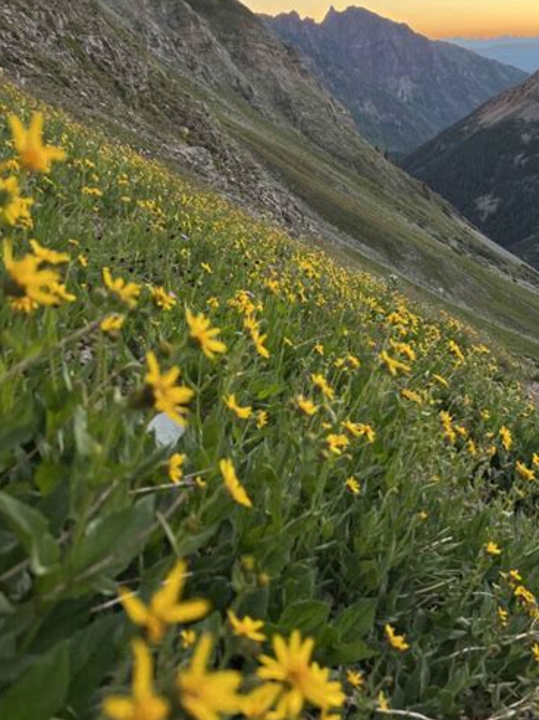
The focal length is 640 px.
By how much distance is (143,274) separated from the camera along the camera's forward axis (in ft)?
24.9

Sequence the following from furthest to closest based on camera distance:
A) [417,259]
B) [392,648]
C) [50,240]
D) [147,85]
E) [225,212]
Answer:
[417,259]
[147,85]
[225,212]
[50,240]
[392,648]

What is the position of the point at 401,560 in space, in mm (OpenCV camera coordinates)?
(908, 1368, 4418)

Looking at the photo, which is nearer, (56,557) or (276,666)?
(276,666)

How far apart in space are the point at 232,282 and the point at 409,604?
191 inches

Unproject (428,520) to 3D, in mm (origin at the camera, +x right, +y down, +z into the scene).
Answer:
(1212, 1223, 4899)

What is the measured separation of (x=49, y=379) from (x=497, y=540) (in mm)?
3640

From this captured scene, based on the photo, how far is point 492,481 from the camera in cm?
843

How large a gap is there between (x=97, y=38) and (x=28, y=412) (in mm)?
53542

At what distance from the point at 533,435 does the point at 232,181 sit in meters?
34.8

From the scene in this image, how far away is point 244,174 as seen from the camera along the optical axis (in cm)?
4564

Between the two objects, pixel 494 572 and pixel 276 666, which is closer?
pixel 276 666

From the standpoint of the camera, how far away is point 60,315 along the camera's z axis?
196 inches

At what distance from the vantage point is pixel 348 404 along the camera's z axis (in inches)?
244

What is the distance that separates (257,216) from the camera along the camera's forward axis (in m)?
32.9

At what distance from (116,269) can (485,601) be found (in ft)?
15.7

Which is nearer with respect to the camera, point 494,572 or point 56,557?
point 56,557

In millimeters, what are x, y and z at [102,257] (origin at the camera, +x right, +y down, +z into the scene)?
(-1788, -1098, 6871)

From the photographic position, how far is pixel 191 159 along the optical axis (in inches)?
1583

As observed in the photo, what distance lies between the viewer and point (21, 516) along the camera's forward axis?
2139 millimetres

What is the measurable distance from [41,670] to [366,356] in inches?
212

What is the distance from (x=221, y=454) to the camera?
3968mm

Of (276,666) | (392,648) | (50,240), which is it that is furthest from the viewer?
(50,240)
